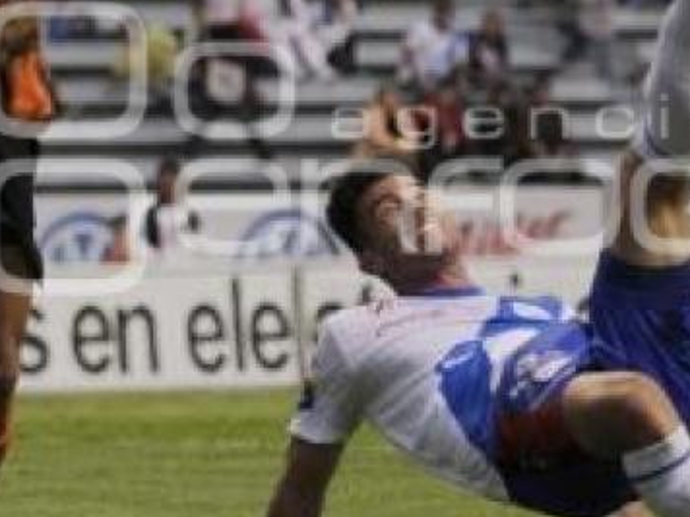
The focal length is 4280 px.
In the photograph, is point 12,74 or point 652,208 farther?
point 12,74

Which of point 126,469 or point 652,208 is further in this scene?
point 126,469

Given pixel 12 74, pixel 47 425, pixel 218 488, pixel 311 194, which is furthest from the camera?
pixel 311 194

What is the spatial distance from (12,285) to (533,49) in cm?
2953

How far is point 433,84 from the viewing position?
3912 centimetres

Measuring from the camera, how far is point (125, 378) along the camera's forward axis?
30.5 metres

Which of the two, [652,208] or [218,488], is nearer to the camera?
[652,208]

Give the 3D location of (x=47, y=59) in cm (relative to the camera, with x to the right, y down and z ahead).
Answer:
(-265, -178, 3815)

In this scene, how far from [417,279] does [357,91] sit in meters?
27.9

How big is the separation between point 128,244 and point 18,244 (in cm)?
2186

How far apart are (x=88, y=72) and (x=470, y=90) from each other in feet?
11.5

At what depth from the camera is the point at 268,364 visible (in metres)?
30.7

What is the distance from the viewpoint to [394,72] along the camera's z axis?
4056cm

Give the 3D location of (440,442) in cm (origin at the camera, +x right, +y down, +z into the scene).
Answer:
(27, 52, 1208)

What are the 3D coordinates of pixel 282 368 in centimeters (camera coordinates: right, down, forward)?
(-45, 79, 3072)

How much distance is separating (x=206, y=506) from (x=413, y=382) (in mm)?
6117

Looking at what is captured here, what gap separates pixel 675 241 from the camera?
11.9m

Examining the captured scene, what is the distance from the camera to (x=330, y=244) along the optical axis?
118 ft

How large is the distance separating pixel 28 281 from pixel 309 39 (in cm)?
2769

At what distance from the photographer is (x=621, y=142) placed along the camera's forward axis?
1570 inches

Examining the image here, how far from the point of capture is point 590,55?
41.7 m

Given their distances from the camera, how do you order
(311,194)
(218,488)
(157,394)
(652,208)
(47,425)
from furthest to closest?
1. (311,194)
2. (157,394)
3. (47,425)
4. (218,488)
5. (652,208)

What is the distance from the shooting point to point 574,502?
39.4 ft
